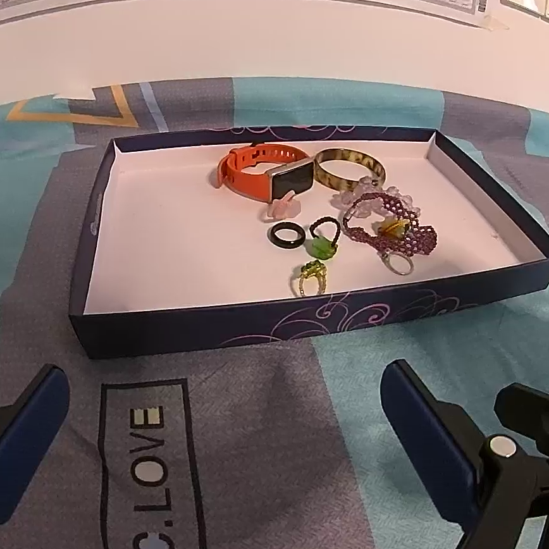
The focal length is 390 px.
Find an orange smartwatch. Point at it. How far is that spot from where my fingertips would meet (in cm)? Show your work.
Where the fingertips would meet: at (223, 357), depth ≈ 13.1 cm
Orange smartwatch: at (295, 169), depth ≈ 26.4 cm
Ahead = object depth - fingertip depth = 26.4 - 13.1 = 13.3 cm
Right of the fingertips ≈ 5.0 cm
Down from the fingertips ≈ -9.6 cm
Distance = √(ahead² + right² + down²) = √(13.3² + 5.0² + (-9.6)²) = 17.1 cm
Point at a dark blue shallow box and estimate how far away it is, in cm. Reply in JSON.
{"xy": [176, 266], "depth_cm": 22.4}
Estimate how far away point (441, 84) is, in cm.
38.7
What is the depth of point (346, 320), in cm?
18.1
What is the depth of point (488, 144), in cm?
41.2
